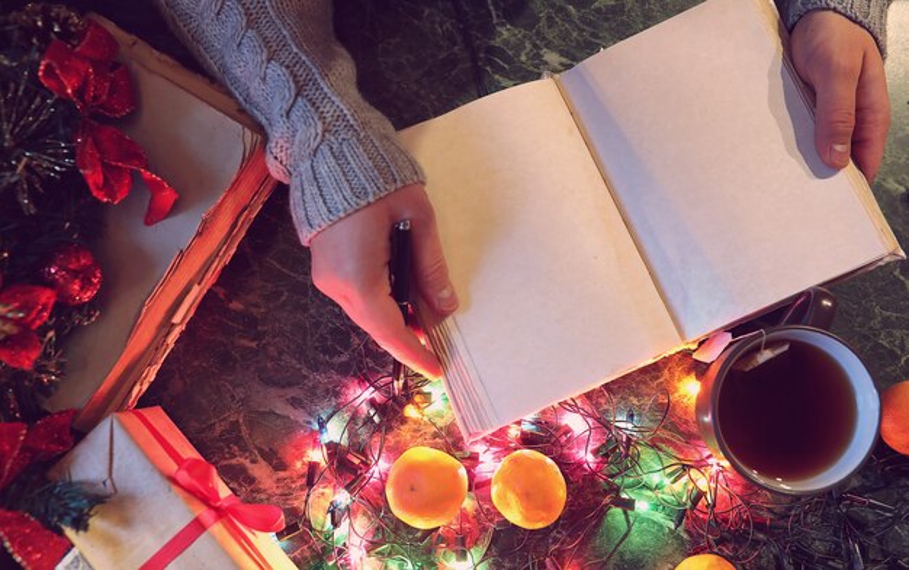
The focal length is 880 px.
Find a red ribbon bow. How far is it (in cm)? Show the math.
Position in the image: (108, 100)
Edge pixels: (58, 39), (145, 224)
Size in the image = √((145 − 58)² + (224 − 39)²) = 204 px
Physical size ≈ 11.6 cm
Distance = focal length × physical size ÷ size in the image = 880 × 11.6 ÷ 204 = 50.0 cm
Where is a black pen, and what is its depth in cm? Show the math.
Position in the image: (401, 290)
Edge pixels: (400, 395), (401, 221)
Size in the image = √((401 − 400)² + (395 − 221)²) = 174 px
Physical size ≈ 10.0 cm
Distance = focal length × physical size ÷ size in the image = 880 × 10.0 ÷ 174 = 50.6 cm
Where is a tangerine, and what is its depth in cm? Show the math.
Position in the image: (426, 488)
Edge pixels: (388, 505), (463, 469)
Size in the image = √((463 − 388)² + (505 − 469)²) = 83 px
Physical size ≈ 5.1 cm
Distance = focal length × physical size ÷ size in the image = 880 × 5.1 ÷ 83 = 54.1 cm
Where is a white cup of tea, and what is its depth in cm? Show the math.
Position in the image: (790, 409)
Edge pixels: (702, 389), (877, 430)
Size in the image = √((877 − 702)² + (430 − 389)²) = 180 px
Physical size ≈ 10.5 cm
Distance = focal length × physical size ÷ size in the image = 880 × 10.5 ÷ 180 = 51.3 cm
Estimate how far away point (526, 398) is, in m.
0.502
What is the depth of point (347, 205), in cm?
49.6
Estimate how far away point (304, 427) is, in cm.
60.0
